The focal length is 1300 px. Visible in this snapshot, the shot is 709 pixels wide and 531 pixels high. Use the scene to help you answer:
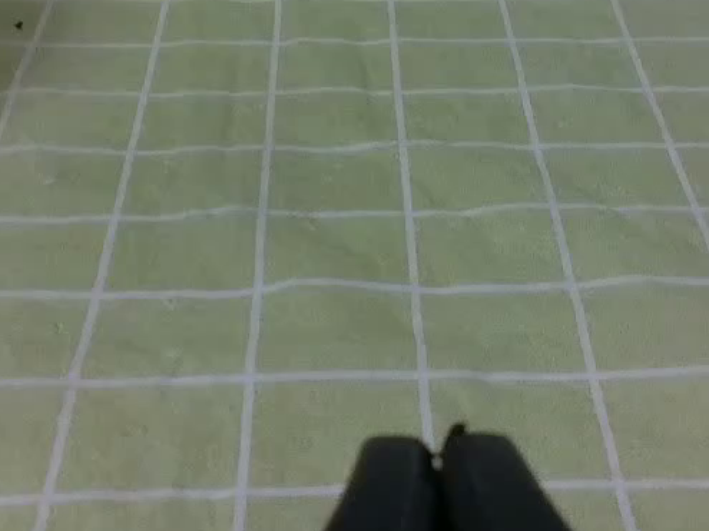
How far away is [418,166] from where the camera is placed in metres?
0.439

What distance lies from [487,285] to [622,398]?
59 mm

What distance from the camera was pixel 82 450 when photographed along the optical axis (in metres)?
0.337

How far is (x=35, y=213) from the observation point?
1.375 ft

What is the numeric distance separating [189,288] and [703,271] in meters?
0.155

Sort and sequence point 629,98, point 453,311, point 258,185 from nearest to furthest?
point 453,311, point 258,185, point 629,98

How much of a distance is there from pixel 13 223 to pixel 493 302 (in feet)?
0.505

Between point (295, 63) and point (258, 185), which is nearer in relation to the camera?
point (258, 185)

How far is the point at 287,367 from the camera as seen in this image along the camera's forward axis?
14.18 inches

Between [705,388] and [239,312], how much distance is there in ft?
0.435

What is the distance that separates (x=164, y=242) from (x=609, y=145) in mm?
159

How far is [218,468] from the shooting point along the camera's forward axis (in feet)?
1.085

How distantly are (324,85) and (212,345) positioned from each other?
15.0 centimetres

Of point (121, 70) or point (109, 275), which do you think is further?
point (121, 70)

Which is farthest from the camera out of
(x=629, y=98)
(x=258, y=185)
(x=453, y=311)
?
(x=629, y=98)

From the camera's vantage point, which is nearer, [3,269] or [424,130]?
[3,269]

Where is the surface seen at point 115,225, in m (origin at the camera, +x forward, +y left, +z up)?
(0.415, 0.076, 0.013)

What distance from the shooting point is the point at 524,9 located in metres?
0.532

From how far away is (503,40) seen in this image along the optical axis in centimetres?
51.1

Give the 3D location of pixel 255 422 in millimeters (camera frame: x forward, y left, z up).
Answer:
(344, 26, -41)

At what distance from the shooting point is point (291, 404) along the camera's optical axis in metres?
0.348

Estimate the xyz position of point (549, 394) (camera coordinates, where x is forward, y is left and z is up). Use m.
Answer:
(0.351, -0.053, -0.035)

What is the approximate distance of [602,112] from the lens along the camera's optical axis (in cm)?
46.8
